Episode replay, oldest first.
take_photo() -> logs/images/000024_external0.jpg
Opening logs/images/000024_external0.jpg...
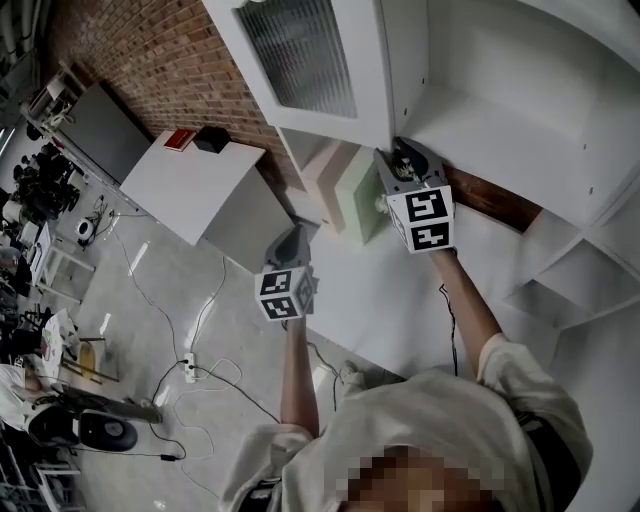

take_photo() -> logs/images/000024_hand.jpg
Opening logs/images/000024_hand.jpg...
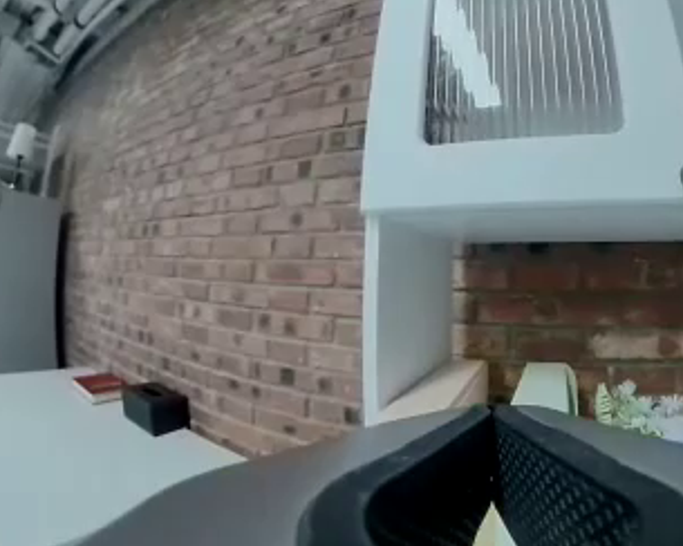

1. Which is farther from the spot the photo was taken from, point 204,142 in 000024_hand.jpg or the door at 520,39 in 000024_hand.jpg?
point 204,142 in 000024_hand.jpg
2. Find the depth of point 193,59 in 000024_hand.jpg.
45.8 inches
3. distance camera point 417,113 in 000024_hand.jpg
11.4 inches
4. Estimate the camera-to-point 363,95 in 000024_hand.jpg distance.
28.1 inches
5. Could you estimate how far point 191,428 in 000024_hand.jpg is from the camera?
41.3 inches
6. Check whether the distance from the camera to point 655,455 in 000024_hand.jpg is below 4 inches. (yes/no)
yes
